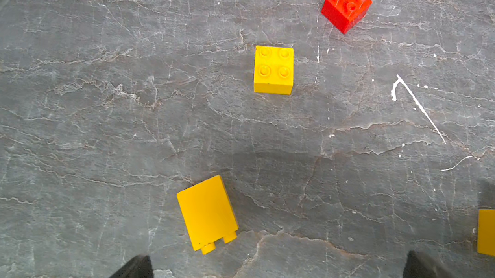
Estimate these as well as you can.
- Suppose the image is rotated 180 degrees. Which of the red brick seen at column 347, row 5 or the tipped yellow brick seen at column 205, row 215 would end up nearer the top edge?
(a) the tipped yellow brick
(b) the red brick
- (a) the tipped yellow brick
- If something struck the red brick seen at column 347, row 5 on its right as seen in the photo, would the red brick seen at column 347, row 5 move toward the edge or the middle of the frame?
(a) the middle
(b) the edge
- (a) the middle
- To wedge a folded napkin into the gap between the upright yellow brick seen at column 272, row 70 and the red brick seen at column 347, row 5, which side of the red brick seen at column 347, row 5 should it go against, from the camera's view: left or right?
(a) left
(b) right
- (a) left
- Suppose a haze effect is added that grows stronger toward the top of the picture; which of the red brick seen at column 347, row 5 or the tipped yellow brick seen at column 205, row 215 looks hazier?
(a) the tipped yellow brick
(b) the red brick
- (b) the red brick
